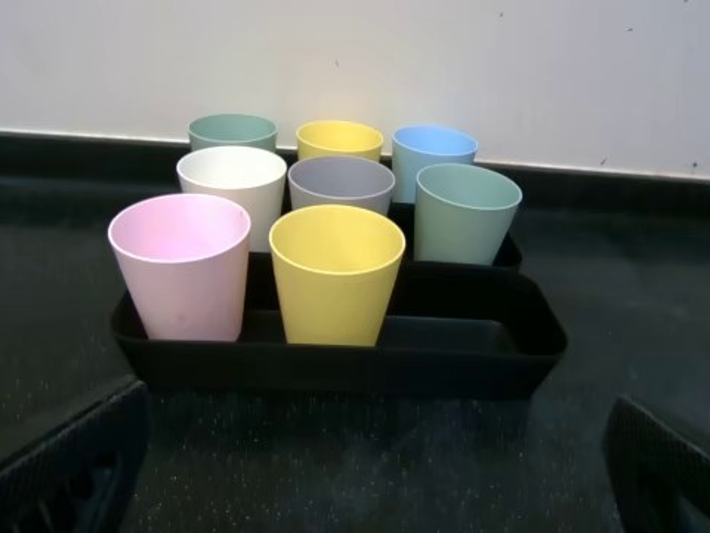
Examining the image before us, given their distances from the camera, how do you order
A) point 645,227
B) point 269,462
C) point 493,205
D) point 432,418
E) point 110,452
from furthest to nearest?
point 645,227 > point 493,205 > point 432,418 > point 269,462 > point 110,452

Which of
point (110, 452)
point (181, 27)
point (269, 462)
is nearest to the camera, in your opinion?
point (110, 452)

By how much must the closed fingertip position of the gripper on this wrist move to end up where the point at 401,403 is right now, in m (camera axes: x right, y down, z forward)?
(0.028, 0.045, 0.187)

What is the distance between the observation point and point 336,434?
261mm

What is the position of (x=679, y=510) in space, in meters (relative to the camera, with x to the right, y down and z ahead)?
(0.046, 0.034, 0.067)

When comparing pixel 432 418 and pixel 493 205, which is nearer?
pixel 432 418

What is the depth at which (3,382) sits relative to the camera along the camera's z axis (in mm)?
274

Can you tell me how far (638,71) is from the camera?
44.5 cm

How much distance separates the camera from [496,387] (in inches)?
10.96

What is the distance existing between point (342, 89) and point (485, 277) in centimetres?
23.0

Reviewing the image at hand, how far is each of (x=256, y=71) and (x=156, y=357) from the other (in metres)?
0.296

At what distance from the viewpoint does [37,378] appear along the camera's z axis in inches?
10.96

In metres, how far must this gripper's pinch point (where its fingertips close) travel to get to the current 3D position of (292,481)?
0.159

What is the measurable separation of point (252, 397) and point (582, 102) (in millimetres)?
403

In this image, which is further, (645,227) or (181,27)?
(645,227)

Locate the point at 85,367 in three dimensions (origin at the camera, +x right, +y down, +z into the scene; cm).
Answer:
(-16.5, 6.2, 28.9)

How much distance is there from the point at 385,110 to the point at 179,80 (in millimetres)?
196

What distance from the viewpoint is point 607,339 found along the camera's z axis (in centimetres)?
34.5

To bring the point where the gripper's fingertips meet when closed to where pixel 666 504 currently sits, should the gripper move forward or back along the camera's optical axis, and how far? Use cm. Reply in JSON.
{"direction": "back", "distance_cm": 2.5}

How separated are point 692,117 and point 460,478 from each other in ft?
1.445

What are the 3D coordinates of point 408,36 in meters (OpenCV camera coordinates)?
(0.047, -0.202, 0.420)

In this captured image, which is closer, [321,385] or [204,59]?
[321,385]

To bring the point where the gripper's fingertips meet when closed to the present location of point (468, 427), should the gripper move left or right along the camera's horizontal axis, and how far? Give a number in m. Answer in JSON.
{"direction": "right", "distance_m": 0.064}

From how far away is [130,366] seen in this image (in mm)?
270

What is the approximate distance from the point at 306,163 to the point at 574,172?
288mm

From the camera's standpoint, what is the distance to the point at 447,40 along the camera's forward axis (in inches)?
16.64

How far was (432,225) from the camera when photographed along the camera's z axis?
0.328 m
